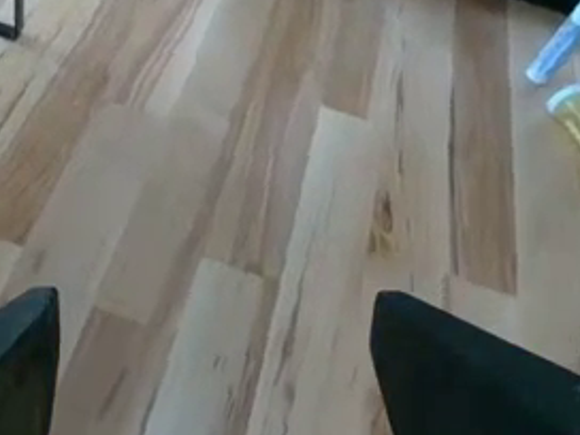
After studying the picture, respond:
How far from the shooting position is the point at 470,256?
42.8 centimetres

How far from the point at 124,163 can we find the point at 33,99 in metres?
0.07

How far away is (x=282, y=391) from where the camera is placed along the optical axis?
340 millimetres

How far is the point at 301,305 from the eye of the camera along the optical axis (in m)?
0.37

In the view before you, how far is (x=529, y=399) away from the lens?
0.248ft

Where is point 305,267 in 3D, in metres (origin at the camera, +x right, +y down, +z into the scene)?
(0.007, 0.027, 0.388)

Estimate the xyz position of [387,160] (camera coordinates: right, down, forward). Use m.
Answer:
(0.059, -0.036, 0.456)

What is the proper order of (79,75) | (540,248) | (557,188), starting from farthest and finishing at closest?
(557,188)
(540,248)
(79,75)

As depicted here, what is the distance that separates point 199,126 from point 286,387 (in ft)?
0.56

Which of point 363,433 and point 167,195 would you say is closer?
point 363,433

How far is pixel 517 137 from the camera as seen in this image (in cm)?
50.8

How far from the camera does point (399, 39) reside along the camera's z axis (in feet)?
1.76

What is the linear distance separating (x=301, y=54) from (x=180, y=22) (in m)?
0.09

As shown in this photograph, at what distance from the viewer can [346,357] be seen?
0.36 meters

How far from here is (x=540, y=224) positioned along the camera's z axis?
462 millimetres

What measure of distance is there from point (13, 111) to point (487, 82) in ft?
1.11

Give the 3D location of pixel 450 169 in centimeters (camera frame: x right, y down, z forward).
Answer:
(10.1, -3.1, 46.9)

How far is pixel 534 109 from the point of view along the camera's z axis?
0.53 meters

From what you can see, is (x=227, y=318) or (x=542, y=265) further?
(x=542, y=265)

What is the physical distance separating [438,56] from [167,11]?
20.4 cm

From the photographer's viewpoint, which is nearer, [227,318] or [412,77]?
[227,318]

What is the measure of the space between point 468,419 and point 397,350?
18 millimetres

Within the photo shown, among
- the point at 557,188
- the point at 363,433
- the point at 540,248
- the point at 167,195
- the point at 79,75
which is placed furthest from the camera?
the point at 557,188
